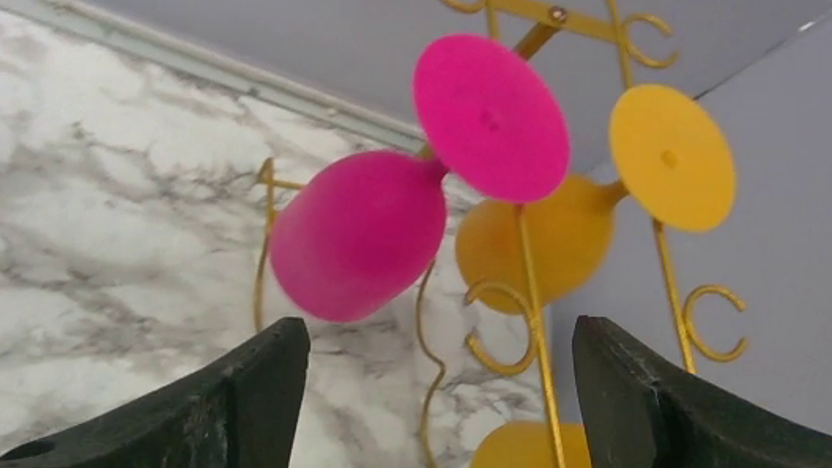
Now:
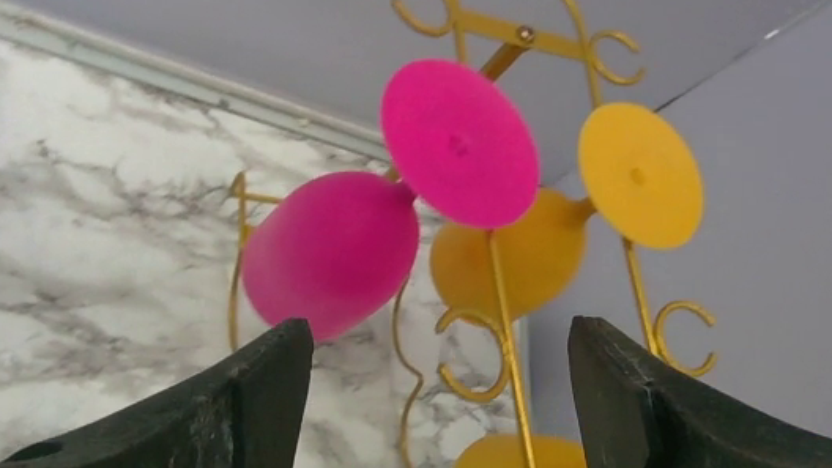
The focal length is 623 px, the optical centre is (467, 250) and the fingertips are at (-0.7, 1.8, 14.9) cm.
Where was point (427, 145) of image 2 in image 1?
[459, 119]
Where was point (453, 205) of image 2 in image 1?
[484, 178]
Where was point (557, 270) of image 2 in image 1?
[584, 256]
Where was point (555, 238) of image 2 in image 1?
[583, 224]
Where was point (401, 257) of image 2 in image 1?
[427, 239]
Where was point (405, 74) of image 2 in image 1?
[437, 48]
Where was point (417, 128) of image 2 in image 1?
[449, 101]
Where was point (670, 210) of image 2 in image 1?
[702, 191]
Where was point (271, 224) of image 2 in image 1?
[297, 206]
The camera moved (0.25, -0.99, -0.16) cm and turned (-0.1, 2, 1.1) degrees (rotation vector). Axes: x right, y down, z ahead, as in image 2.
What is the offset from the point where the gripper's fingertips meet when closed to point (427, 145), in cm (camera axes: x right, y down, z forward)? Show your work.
Same point in image 1: (459, 119)
Lens distortion: small
Without the rotation = (459, 119) rotated by (0.1, -2, -1.1) degrees = (435, 118)
Shift in y = 118 - 145 = -27 px
Pixels from centre = 118 - 250 = -132 px
Depth = (focal length * move down - pixels from centre * move ahead) / shift = (623 * (-0.99) - (-132) * (-0.16)) / (-27) = (-616.77 - 21.12) / (-27) = -637.89 / (-27) = 23.6 cm
Right of the camera = (x - centre x) * depth / focal length = (427 - 467) * 23.6 / 623 = -1.5 cm
Down from the camera = (y - centre y) * depth / focal length = (145 - 250) * 23.6 / 623 = -4.0 cm
Offset = (right, down, depth) - fingertips = (-1.5, -4.0, 23.6) - (-0.7, 1.8, 14.9) = (-0.8, -5.8, 8.7) cm
Between the fingers? no
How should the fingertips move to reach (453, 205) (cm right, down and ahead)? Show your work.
Same point in image 1: (484, 178)
Lens distortion: small
Without the rotation = (484, 178) rotated by (0.1, -2, -1.1) degrees = (461, 177)
Shift in y = 177 - 205 = -28 px
Pixels from centre = 177 - 250 = -73 px
Depth = (focal length * move down - pixels from centre * move ahead) / shift = (623 * (-0.99) - (-73) * (-0.16)) / (-28) = (-616.77 - 11.68) / (-28) = -628.45 / (-28) = 22.4 cm
Right of the camera = (x - centre x) * depth / focal length = (453 - 467) * 22.4 / 623 = -0.5 cm
Down from the camera = (y - centre y) * depth / focal length = (205 - 250) * 22.4 / 623 = -1.6 cm
Offset = (right, down, depth) - fingertips = (-0.5, -1.6, 22.4) - (-0.7, 1.8, 14.9) = (0.2, -3.4, 7.5) cm
Between the fingers? no
